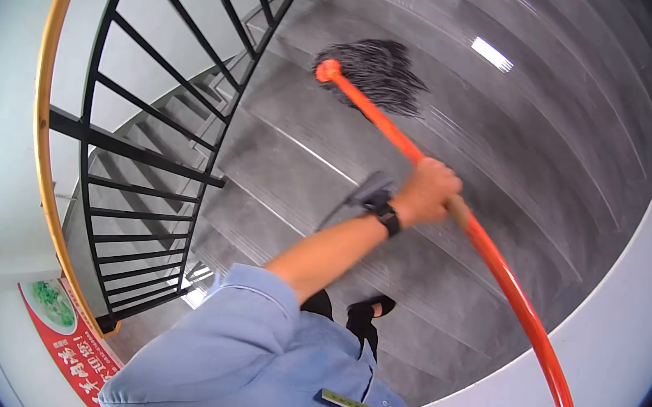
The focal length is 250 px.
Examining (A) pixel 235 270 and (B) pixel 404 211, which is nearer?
(A) pixel 235 270

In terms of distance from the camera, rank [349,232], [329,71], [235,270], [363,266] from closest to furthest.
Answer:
1. [235,270]
2. [349,232]
3. [329,71]
4. [363,266]

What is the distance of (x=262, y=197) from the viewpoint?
1.04 meters

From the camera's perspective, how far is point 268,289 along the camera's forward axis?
0.24 metres

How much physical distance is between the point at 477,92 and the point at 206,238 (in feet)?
4.87

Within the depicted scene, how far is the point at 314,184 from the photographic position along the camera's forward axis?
1.05m

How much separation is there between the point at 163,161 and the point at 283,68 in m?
0.59

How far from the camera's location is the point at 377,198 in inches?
13.37

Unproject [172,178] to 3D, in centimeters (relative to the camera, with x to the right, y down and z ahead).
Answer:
(-128.1, -18.7, 183.0)

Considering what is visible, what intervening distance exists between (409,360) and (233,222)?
1196mm

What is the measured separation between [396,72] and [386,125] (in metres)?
0.37

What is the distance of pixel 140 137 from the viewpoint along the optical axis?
208.3 cm

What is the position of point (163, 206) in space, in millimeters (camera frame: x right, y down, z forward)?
(-1469, 51, 1957)

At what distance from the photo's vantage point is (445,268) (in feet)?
3.19

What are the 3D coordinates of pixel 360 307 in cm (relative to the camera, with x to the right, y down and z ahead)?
(15.8, 47.3, 107.5)

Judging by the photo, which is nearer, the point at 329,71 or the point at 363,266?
the point at 329,71

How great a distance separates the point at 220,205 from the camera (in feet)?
3.92

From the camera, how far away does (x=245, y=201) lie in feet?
3.93

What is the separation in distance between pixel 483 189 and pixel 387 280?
21.04 inches

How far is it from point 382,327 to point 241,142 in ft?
3.62

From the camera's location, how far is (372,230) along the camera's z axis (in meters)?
0.33

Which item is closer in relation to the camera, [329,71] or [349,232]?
[349,232]

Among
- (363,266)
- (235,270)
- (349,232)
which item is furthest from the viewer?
(363,266)
